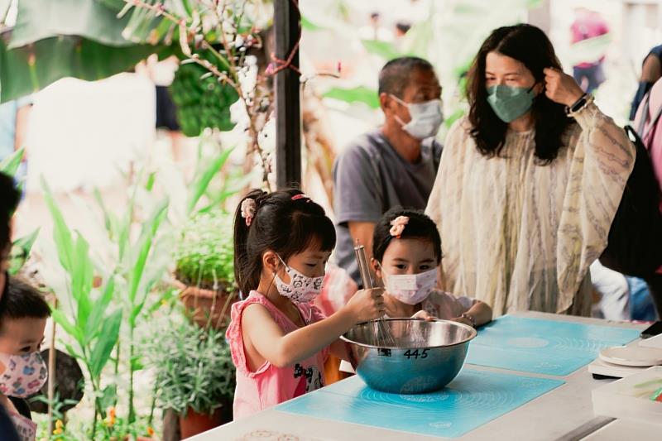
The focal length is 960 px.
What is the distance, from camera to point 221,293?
3.83 m

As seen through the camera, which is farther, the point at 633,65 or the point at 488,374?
the point at 633,65

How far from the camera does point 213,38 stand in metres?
3.88

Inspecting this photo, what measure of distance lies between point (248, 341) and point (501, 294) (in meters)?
1.12

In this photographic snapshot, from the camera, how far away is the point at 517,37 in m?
2.98

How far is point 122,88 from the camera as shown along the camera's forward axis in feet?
12.1

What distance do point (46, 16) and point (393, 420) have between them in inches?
82.2

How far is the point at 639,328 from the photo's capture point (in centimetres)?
267

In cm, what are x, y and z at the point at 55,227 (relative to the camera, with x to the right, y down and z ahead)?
(-93, 3, 325)

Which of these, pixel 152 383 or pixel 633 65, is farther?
pixel 633 65

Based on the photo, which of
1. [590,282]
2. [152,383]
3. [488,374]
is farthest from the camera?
[152,383]

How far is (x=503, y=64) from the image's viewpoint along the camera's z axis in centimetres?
300

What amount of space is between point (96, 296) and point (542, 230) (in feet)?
5.07

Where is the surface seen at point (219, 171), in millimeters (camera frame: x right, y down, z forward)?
(-482, -212, 4180)

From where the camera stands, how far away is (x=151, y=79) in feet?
12.5

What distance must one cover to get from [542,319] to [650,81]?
135 centimetres

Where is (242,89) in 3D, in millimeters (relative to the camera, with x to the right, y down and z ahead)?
(-334, -495, 3652)

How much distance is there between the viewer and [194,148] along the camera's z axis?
404 cm

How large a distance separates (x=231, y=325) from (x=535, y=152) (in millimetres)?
1221

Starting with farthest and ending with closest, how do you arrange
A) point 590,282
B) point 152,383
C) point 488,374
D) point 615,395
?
point 152,383 > point 590,282 > point 488,374 > point 615,395

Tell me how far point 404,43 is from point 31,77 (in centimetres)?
276

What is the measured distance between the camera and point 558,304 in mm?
3004
